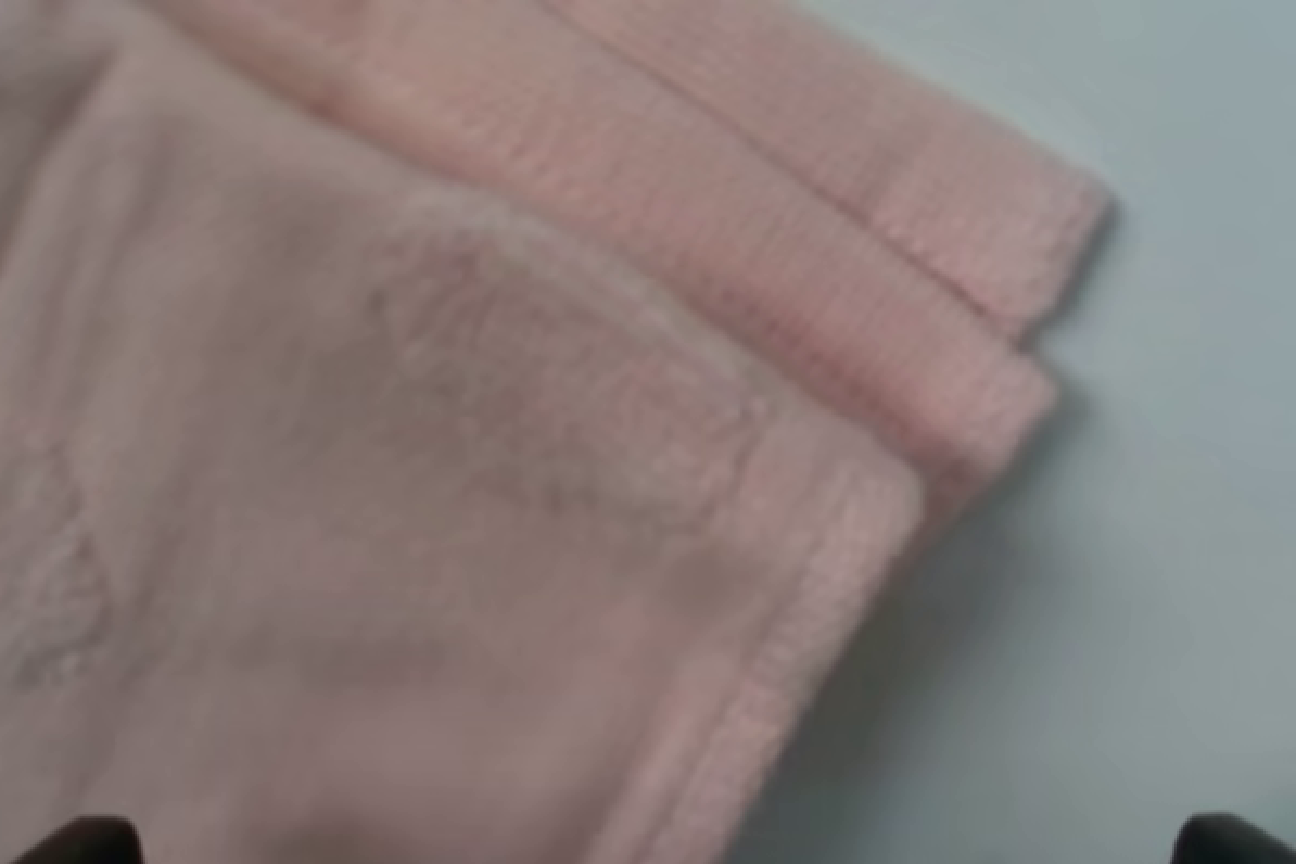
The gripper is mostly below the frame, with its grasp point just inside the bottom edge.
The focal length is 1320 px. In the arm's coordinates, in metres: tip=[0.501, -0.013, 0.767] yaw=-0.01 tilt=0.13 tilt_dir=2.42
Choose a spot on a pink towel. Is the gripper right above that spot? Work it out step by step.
Pink towel: at (363, 548)
Where the gripper would land: (637, 797)
Gap right in the picture ≈ -0.027 m
Gap up in the picture ≈ 0.023 m
Picture right, in the arm's axes = (cos(yaw), sin(yaw)) = (cos(-0.01), sin(-0.01)) = (1.000, -0.010)
Picture up, in the arm's axes = (-sin(yaw), cos(yaw)) = (0.010, 1.000)
Move = gap right × picture right + gap up × picture up = -0.027 × (1.000, -0.010) + 0.023 × (0.010, 1.000) = (-0.027, 0.023) m
New position = tip + move = (0.501, -0.013) + (-0.027, 0.023) = (0.474, 0.010) m
Length of the move = √((-0.027)² + 0.023²) = 0.035 m
Lined up (within 0.02 m)? 0.035 ≥ 0.02, so no
